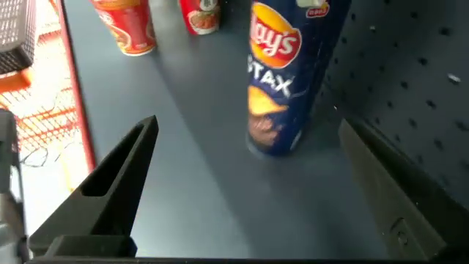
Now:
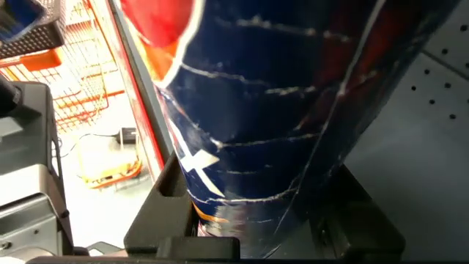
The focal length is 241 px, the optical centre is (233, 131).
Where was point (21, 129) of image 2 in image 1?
out of view
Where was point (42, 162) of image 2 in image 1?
[3, 190]
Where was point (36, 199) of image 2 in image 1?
out of view
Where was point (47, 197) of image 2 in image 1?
[6, 225]
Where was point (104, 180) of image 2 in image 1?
hidden
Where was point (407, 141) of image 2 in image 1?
[322, 169]
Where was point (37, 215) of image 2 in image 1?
out of view
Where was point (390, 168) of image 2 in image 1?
[302, 195]
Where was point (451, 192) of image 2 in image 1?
[351, 216]
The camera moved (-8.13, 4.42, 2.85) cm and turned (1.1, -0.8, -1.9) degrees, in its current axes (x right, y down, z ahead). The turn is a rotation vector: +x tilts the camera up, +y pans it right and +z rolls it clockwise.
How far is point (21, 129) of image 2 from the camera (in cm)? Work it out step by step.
Match in image 1: out of view, so can't triangulate
Depth ~ 39.2 cm
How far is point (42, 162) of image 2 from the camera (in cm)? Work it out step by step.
Match in image 1: (3, 190)
Lens distortion: small
Corrected for the turn = (3, 190) rotated by (-1.1, 0.8, 1.9) degrees = (6, 187)
Parallax in x = 6 - 42 = -36 px
Pixels from centre = 6 - 233 = -227 px
Depth = (focal length * move right - pixels from centre * move ahead) / parallax = (241 * (-8.13) - (-227) * 2.85) / (-36) = (-1959.33 - (-646.95)) / (-36) = -1312.38 / (-36) = 36.5 cm
